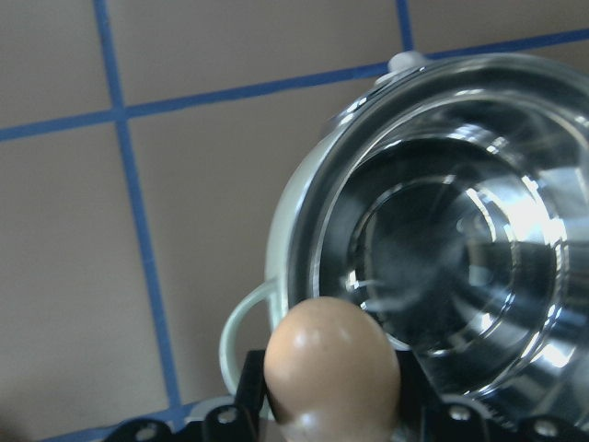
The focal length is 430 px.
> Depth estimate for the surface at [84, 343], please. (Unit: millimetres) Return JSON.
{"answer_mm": 337}
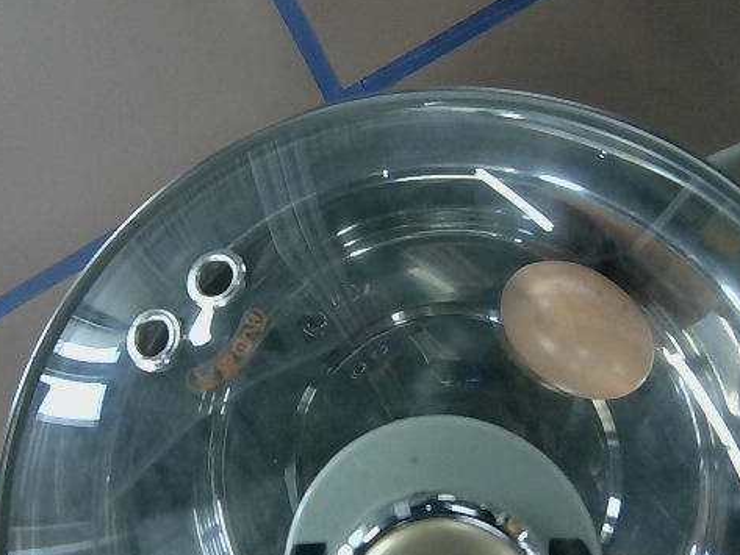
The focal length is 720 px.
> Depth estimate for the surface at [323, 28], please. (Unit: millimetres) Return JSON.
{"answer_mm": 353}
